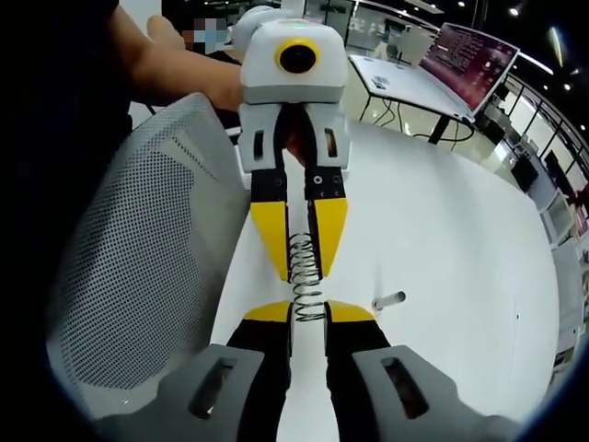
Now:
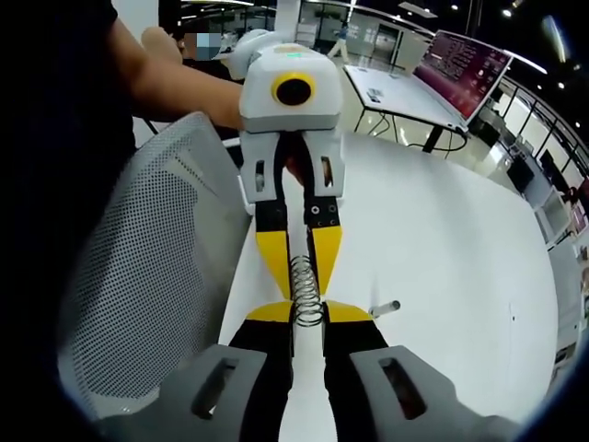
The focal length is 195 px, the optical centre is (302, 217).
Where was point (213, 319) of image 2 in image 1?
[210, 309]
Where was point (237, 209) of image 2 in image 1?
[238, 197]
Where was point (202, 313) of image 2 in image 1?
[197, 302]
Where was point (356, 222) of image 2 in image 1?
[359, 210]
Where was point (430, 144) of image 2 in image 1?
[436, 135]
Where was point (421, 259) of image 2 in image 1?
[426, 250]
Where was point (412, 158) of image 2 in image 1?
[418, 148]
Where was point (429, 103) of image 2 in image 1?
[435, 93]
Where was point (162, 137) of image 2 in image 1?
[159, 118]
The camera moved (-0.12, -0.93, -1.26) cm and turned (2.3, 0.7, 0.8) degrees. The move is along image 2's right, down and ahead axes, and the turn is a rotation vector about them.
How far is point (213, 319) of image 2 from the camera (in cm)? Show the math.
Same point in image 1: (210, 309)
Lens distortion: too large to triangulate
Estimated depth ≈ 22.8 cm
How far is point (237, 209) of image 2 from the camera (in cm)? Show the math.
Same point in image 1: (238, 197)
Lens distortion: small
Without the rotation = (238, 197) rotated by (-2.3, -0.7, -0.8) degrees = (235, 206)
Shift in y = 206 − 209 = -3 px, too small to triangulate
Estimated depth ≈ 28.8 cm
